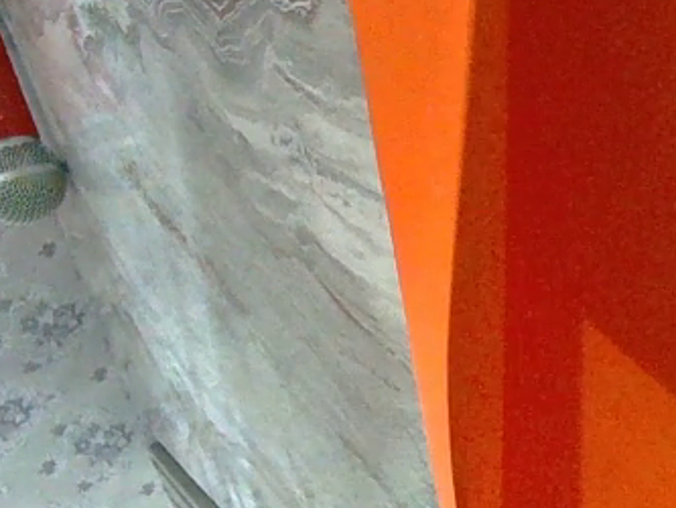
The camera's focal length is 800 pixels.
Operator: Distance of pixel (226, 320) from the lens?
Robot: It's about 31.4 cm away.
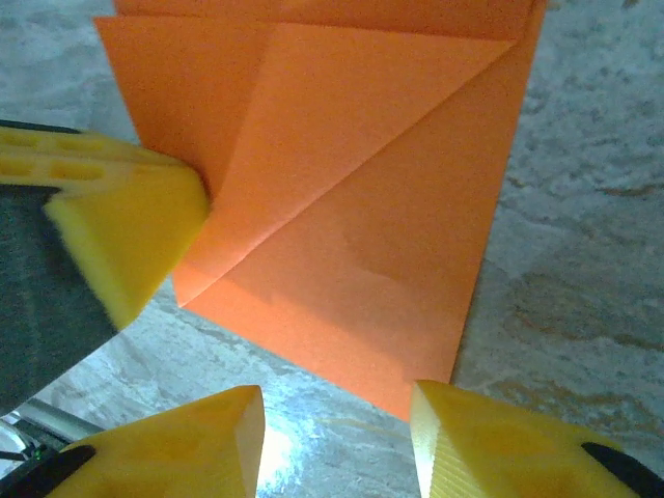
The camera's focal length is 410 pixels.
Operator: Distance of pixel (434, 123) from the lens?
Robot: It's about 7.2 cm away.
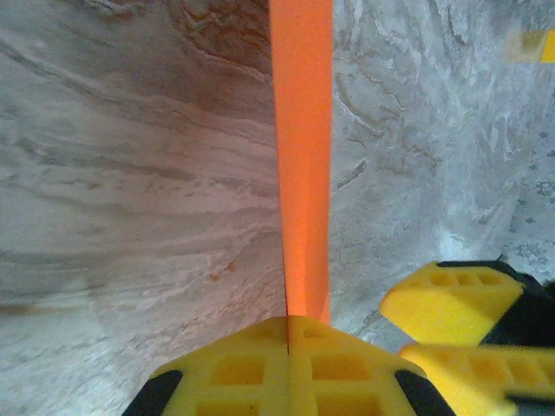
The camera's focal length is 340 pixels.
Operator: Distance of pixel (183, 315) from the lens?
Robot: It's about 11.9 cm away.
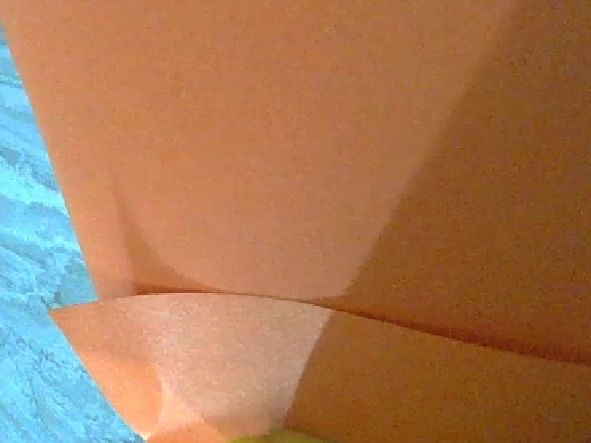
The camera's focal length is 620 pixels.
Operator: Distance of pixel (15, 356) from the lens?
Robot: It's about 16.7 cm away.
